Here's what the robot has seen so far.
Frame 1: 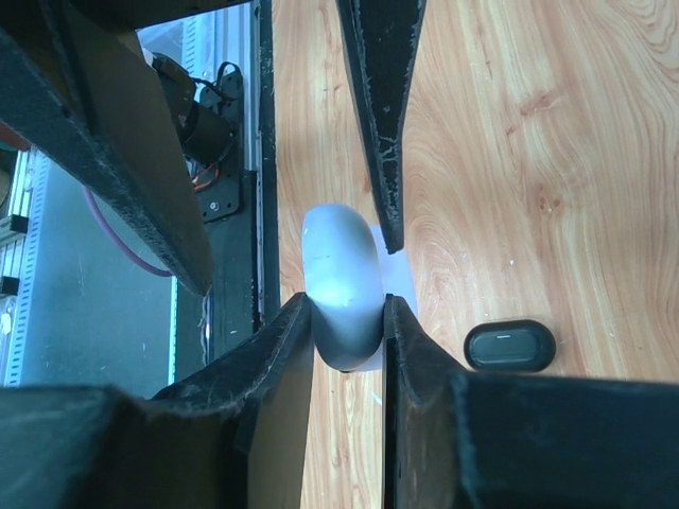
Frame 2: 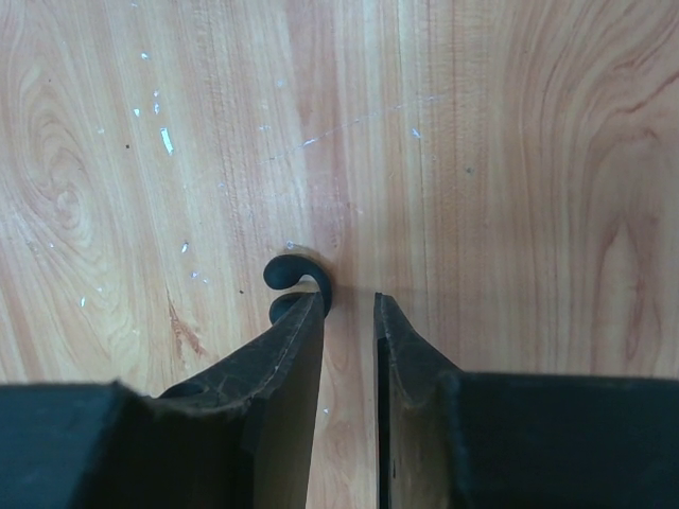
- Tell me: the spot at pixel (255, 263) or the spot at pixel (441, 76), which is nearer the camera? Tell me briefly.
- Closer: the spot at pixel (441, 76)
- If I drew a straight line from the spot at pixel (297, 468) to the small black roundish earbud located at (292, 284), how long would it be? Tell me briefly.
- 0.070 m
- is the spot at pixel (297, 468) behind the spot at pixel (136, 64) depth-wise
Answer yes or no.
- No.
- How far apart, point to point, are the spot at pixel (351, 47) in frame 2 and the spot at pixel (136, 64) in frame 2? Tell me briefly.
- approx 0.071 m
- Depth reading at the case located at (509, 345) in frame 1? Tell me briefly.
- Looks like 0.328 m.
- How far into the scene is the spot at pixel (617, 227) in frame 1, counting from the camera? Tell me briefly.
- 0.328 m or so.
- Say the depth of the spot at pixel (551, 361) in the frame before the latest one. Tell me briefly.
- Roughly 0.319 m.
